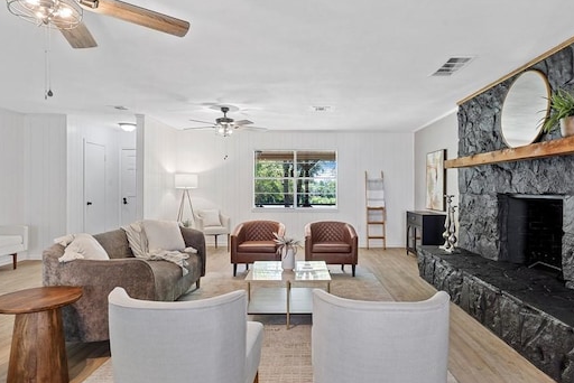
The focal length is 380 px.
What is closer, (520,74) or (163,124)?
(520,74)

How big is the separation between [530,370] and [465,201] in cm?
270

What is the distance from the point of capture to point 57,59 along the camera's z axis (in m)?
3.78

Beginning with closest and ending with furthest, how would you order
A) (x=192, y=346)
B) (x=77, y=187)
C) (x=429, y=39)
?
(x=192, y=346), (x=429, y=39), (x=77, y=187)

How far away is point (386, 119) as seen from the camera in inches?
260

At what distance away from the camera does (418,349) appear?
5.29 ft

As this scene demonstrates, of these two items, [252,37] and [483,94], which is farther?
[483,94]

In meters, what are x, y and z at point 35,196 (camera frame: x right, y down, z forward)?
(-4.31, 0.09, 6.69)

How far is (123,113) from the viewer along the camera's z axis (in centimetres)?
640

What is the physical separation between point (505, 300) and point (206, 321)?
2585mm

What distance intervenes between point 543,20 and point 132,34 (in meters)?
3.11

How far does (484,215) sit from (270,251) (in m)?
2.80

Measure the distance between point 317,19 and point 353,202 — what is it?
5833mm

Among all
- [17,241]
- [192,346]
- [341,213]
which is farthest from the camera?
[341,213]

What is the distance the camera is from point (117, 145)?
8349mm

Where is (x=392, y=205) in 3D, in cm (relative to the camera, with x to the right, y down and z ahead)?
(229, 30, 813)

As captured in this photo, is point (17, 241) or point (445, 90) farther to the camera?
point (17, 241)

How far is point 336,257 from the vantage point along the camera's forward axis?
17.8 ft

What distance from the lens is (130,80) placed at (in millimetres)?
4387

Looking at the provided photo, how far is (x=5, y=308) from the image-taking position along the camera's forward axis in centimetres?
238

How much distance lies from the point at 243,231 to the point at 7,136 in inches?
166

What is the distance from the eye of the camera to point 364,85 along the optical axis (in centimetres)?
445

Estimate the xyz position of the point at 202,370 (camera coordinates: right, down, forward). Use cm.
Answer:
(-38, 80, 171)
